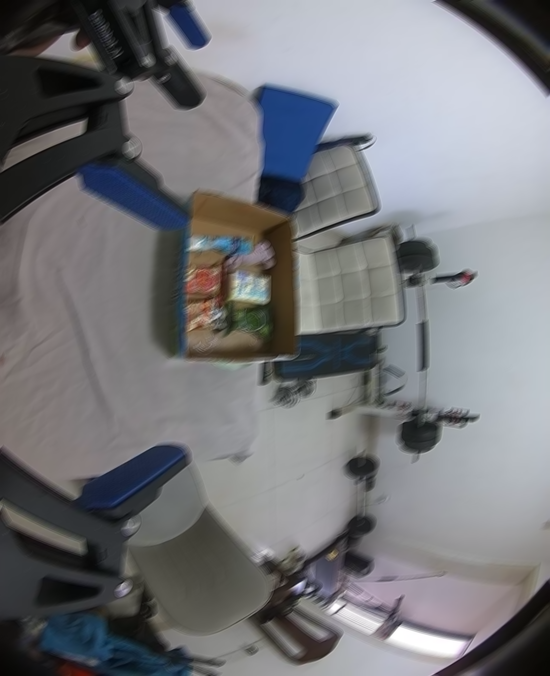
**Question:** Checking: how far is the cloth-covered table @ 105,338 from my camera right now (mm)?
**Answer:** 428 millimeters.

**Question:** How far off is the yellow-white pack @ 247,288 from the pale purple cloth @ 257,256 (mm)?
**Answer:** 86 millimeters.

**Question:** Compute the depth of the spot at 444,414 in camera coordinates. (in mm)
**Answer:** 1430 millimeters.

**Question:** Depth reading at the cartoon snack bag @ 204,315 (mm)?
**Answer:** 509 millimeters.

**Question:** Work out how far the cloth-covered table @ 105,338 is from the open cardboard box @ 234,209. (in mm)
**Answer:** 381 millimeters.

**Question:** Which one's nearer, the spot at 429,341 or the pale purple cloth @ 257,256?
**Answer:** The pale purple cloth @ 257,256.

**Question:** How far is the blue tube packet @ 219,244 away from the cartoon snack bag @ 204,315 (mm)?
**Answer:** 167 millimeters.

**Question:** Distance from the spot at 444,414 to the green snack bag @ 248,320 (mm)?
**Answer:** 1647 millimeters.

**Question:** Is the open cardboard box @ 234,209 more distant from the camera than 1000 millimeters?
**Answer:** No.

